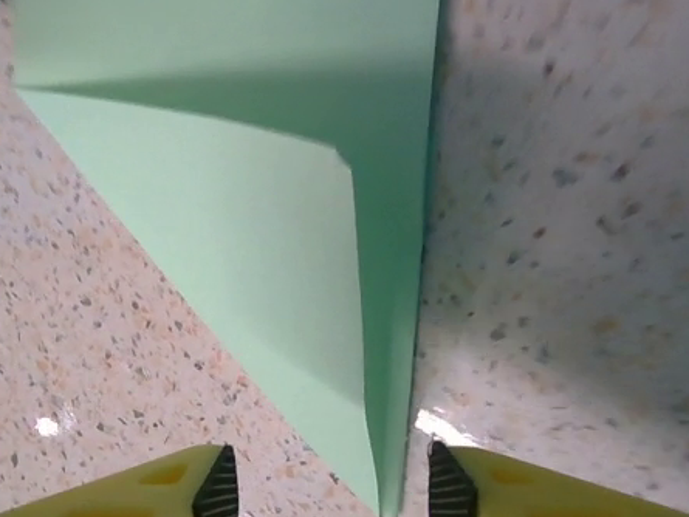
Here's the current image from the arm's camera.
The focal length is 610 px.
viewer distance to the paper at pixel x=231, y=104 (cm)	15
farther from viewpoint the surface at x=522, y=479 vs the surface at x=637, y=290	surface at x=637, y=290
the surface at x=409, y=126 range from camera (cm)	13
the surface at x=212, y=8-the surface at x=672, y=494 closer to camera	surface at x=672, y=494
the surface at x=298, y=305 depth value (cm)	15
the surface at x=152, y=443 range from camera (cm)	18
